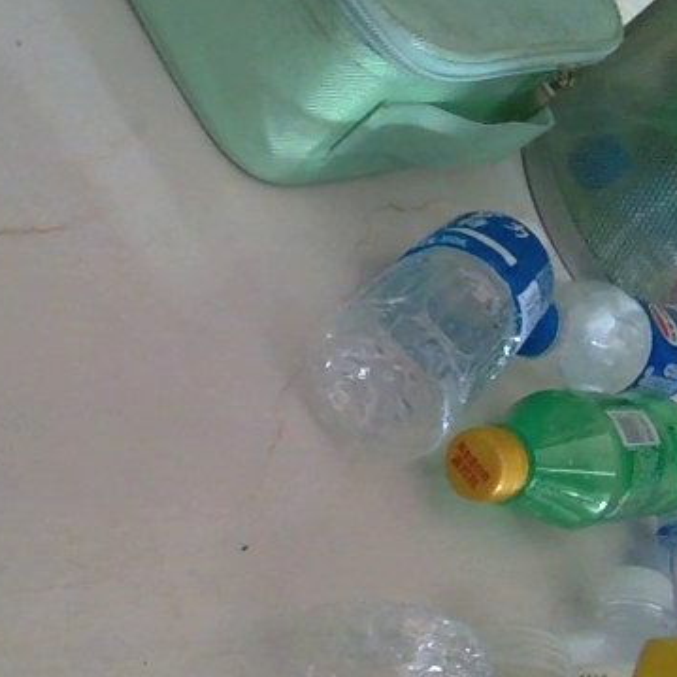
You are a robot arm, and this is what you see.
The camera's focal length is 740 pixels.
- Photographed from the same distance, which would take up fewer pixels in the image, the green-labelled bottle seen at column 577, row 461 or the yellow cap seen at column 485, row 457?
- The yellow cap
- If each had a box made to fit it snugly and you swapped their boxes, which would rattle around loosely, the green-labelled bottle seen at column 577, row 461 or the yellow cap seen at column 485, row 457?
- The yellow cap
